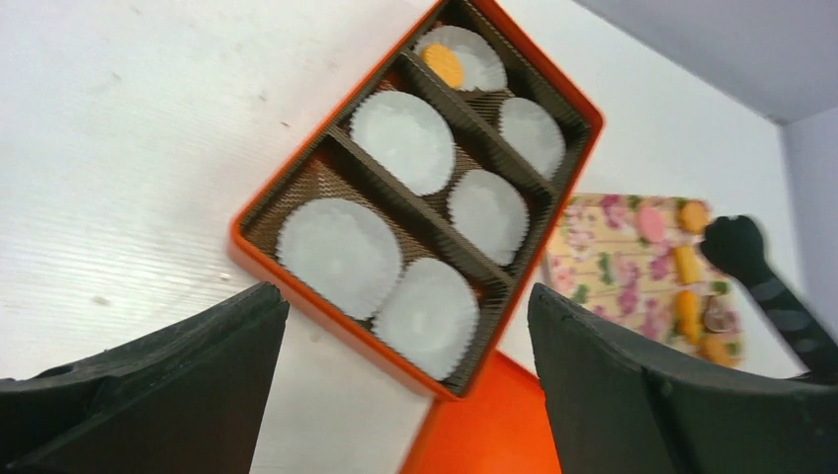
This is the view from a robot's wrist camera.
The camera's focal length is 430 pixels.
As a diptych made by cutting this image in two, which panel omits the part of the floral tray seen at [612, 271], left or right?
left
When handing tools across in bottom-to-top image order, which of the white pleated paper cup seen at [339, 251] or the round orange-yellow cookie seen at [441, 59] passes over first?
the white pleated paper cup
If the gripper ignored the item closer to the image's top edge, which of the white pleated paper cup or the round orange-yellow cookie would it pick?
the white pleated paper cup
